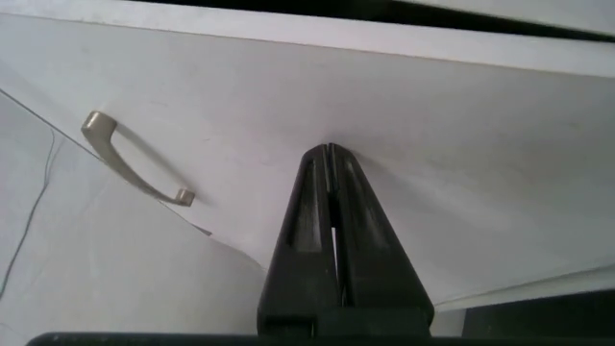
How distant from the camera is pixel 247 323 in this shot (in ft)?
2.672
